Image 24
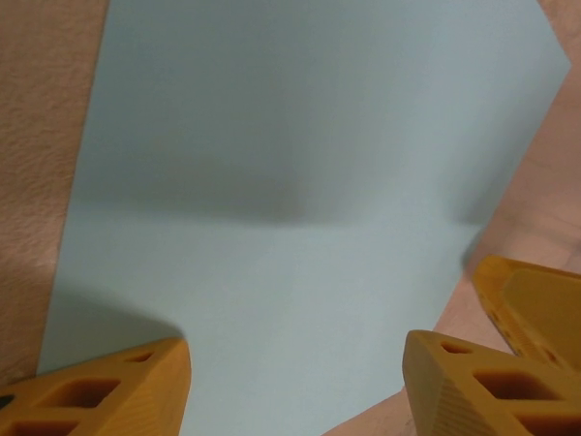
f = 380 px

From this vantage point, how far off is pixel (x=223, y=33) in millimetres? 65
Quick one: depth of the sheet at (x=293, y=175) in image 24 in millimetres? 91
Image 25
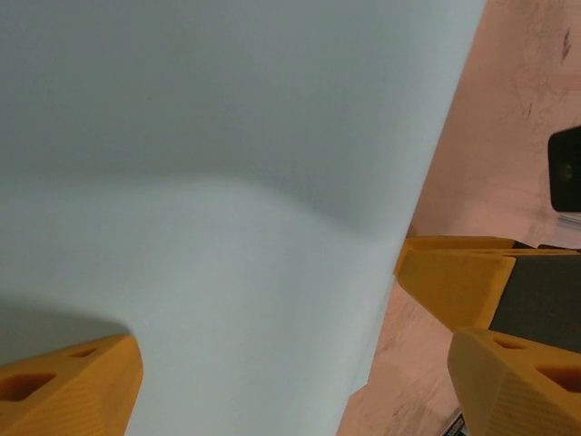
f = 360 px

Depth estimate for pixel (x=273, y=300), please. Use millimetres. 127
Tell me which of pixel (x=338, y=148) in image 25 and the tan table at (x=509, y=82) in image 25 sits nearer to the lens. pixel (x=338, y=148) in image 25
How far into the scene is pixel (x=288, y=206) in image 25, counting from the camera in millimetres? 118
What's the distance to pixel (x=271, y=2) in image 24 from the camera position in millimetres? 68
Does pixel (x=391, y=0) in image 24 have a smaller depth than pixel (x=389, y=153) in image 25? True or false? True.
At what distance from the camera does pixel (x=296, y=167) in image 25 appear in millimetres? 114
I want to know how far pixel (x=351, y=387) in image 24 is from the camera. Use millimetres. 176
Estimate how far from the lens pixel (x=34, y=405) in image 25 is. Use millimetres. 60
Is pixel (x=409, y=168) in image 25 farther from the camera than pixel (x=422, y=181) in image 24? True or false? True.
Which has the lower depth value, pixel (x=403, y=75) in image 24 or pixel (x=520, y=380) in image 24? pixel (x=520, y=380) in image 24
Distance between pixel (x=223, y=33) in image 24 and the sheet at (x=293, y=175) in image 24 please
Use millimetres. 36
